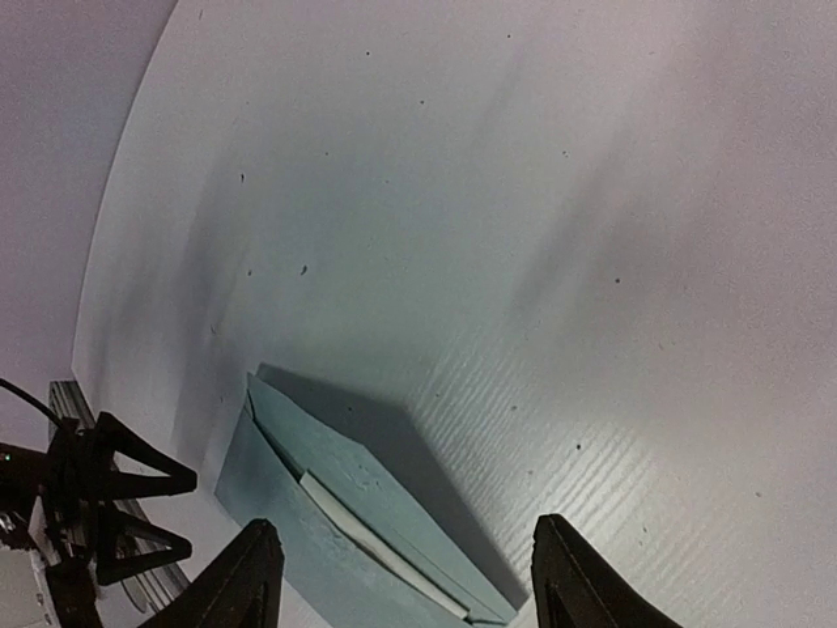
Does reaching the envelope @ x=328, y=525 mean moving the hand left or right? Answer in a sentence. To center on the envelope @ x=328, y=525, the arm must translate left.
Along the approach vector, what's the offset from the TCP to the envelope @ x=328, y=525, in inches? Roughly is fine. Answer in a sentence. Counting only the direction the gripper points, the envelope @ x=328, y=525 is ahead of the jaw tips by 4 inches.
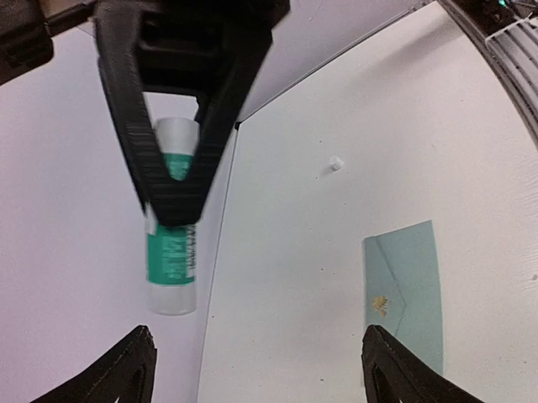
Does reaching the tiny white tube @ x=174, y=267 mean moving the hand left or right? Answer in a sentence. To center on the tiny white tube @ x=174, y=267, the arm must translate left.
